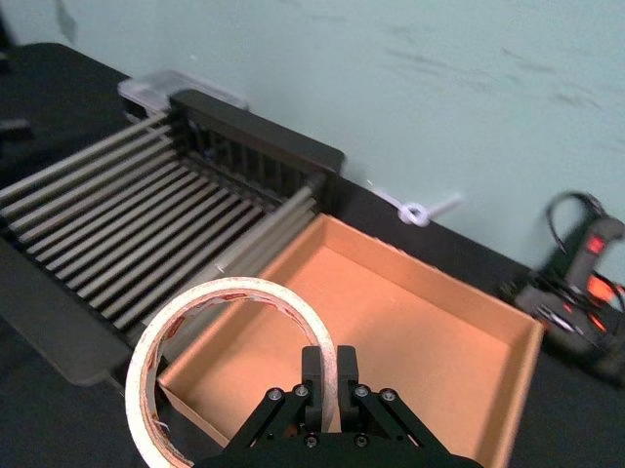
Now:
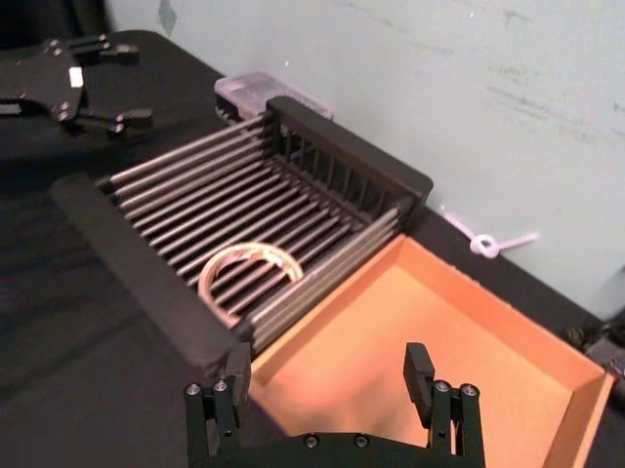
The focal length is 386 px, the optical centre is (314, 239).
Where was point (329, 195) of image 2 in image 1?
[249, 186]
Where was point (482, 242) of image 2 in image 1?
[411, 210]
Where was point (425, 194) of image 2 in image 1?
[337, 168]
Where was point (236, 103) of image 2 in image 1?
[143, 104]
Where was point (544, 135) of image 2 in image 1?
[446, 91]
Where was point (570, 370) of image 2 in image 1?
[505, 325]
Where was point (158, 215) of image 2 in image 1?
[62, 233]
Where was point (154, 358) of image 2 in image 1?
[64, 387]
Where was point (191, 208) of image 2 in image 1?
[100, 220]
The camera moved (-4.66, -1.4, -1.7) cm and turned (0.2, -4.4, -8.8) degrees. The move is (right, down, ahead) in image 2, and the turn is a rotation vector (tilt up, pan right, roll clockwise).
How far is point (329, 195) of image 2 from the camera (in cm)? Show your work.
Match in image 1: (249, 186)
Lens distortion: small
Corrected for the turn = (249, 186) rotated by (-0.2, 4.4, 8.8) degrees = (288, 181)
Disparity in x = 288 − 329 = -41 px
Pixels from centre = 288 − 314 = -26 px
Depth = (focal length × move right − pixels from centre × move ahead) / disparity = (386 × (-4.66) − (-26) × (-1.7)) / (-41) = (-1798.76 − 44.2) / (-41) = -1842.96 / (-41) = 45.0 cm
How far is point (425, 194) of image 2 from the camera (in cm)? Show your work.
Match in image 1: (337, 168)
Lens distortion: small
Corrected for the turn = (337, 168) rotated by (-0.2, 4.4, 8.8) degrees = (377, 175)
Disparity in x = 377 − 425 = -48 px
Pixels from centre = 377 − 314 = 63 px
Depth = (focal length × move right − pixels from centre × move ahead) / disparity = (386 × (-4.66) − 63 × (-1.7)) / (-48) = (-1798.76 − (-107.1)) / (-48) = -1691.66 / (-48) = 35.2 cm
